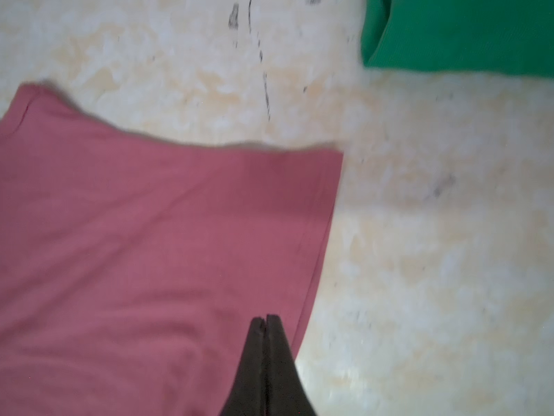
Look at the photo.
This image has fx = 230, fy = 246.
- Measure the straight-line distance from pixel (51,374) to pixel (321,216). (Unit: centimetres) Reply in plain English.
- Going straight from pixel (51,374) to pixel (321,216) covers 28.5 cm.
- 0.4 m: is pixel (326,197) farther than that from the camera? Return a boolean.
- False
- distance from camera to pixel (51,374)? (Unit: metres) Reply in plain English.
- The estimated depth of pixel (51,374) from the camera is 0.210 m.
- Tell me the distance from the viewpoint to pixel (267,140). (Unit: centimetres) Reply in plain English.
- The camera sees pixel (267,140) at a depth of 20.9 cm.
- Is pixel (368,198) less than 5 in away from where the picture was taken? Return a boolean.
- False
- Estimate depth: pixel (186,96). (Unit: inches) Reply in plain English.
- Measured from the camera, pixel (186,96) is 8.5 in away.
